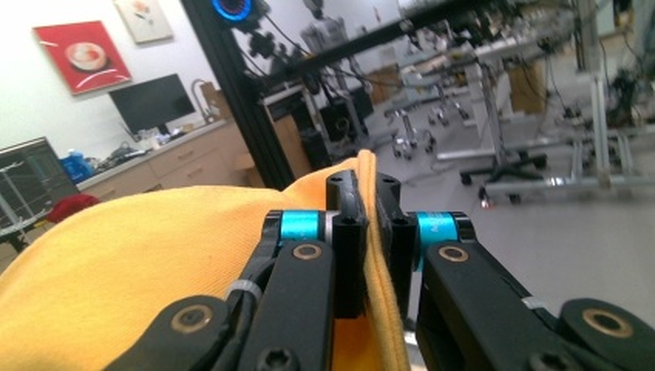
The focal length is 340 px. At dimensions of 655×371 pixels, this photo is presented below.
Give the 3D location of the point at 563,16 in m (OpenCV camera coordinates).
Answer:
(0.929, -0.667, 1.313)

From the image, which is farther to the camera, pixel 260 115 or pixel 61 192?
pixel 61 192

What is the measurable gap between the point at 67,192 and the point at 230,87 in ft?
3.089

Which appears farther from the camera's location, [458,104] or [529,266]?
[458,104]

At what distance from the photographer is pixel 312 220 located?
0.085 metres

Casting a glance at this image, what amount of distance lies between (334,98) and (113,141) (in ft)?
6.903

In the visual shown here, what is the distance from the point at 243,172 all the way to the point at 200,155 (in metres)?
0.433

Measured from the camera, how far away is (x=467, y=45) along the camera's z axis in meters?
1.648

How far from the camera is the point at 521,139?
89.59 inches

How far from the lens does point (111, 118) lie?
9.129ft

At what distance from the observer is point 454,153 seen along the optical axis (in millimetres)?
2511

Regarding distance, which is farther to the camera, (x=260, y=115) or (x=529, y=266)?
(x=529, y=266)

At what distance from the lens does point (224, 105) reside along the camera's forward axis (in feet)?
9.681

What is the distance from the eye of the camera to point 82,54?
8.742ft

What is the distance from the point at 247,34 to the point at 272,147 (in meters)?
0.357

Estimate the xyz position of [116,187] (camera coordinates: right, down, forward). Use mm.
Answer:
(-1421, 19, 2242)

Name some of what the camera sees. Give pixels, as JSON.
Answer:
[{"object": "cap", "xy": [141, 263]}]

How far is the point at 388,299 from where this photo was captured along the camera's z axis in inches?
3.17
